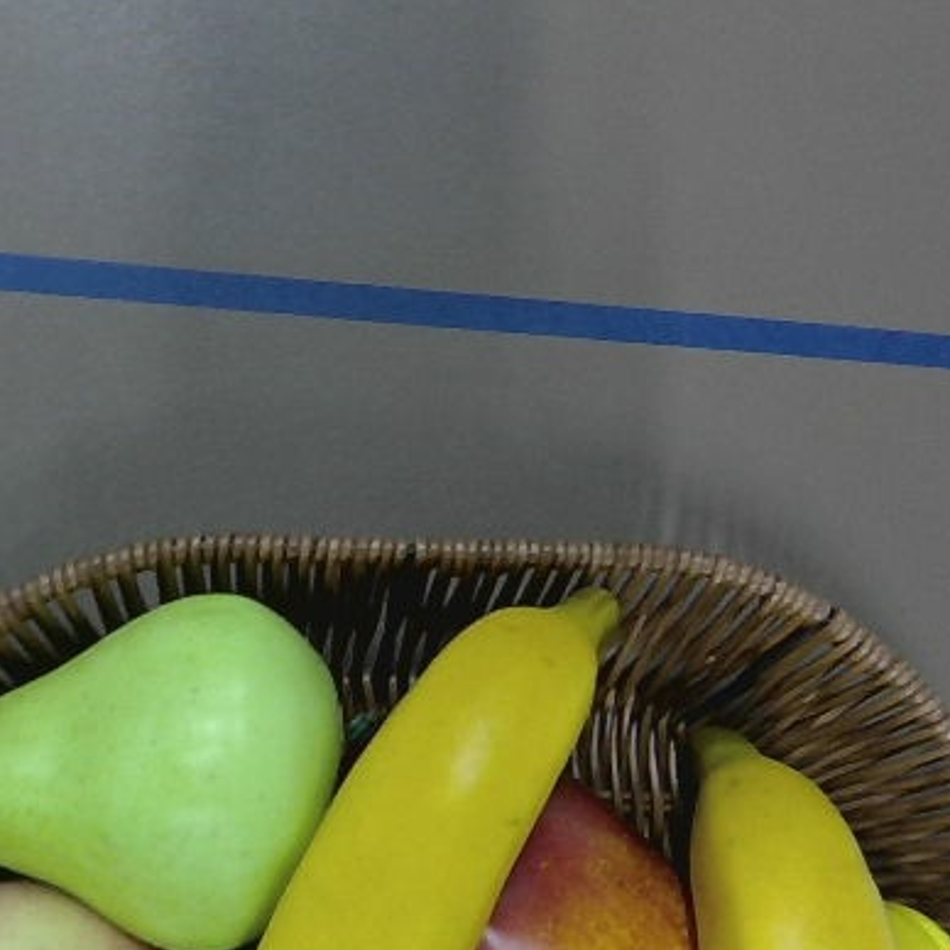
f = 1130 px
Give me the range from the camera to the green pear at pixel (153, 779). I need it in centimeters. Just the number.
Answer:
22.7
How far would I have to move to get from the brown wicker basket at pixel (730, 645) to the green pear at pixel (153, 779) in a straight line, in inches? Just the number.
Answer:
6.0
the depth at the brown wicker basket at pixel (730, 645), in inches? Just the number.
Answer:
11.3
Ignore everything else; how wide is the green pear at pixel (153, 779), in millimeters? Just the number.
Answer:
70
